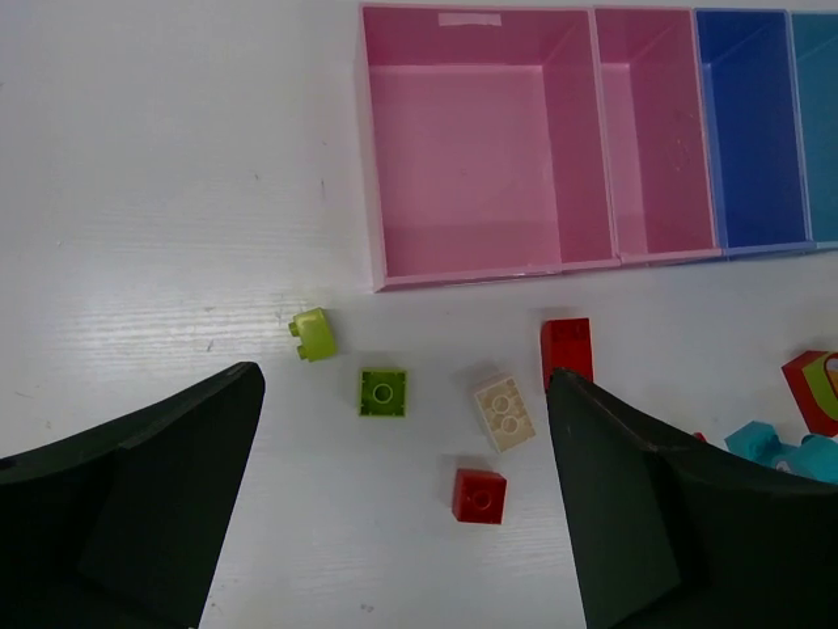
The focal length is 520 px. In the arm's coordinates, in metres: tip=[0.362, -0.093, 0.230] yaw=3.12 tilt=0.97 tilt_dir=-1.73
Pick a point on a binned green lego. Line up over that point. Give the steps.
Binned green lego: pixel (382, 399)
Going straight down, the gripper lands at: (349, 364)
Offset right in the image ≈ 0.021 m
Offset up in the image ≈ -0.023 m
Image right, in the arm's axes = (cos(yaw), sin(yaw)) = (cos(3.12), sin(3.12)) = (-1.000, 0.022)
Image up, in the arm's axes = (-sin(yaw), cos(yaw)) = (-0.022, -1.000)
Move = offset right · image right + offset up · image up = 0.021 · (-1.000, 0.022) + (-0.023) · (-0.022, -1.000) = (-0.020, 0.023) m
Target = tip + move = (0.362, -0.093) + (-0.020, 0.023) = (0.342, -0.070) m
Distance to move = √((-0.020)² + 0.023²) = 0.030 m
Already lined up (within 0.02 m)? 0.030 ≥ 0.02, so no
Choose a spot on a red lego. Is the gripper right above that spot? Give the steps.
Red lego: pixel (478, 488)
Going straight down, the gripper lands at: (349, 364)
Offset right in the image ≈ 0.089 m
Offset up in the image ≈ -0.085 m
Image right, in the arm's axes = (cos(yaw), sin(yaw)) = (cos(3.12), sin(3.12)) = (-1.000, 0.022)
Image up, in the arm's axes = (-sin(yaw), cos(yaw)) = (-0.022, -1.000)
Move = offset right · image right + offset up · image up = 0.089 · (-1.000, 0.022) + (-0.085) · (-0.022, -1.000) = (-0.087, 0.087) m
Target = tip + move = (0.362, -0.093) + (-0.087, 0.087) = (0.275, -0.006) m
Distance to move = √((-0.087)² + 0.087²) = 0.123 m
Lined up (within 0.02 m)? 0.123 ≥ 0.02, so no
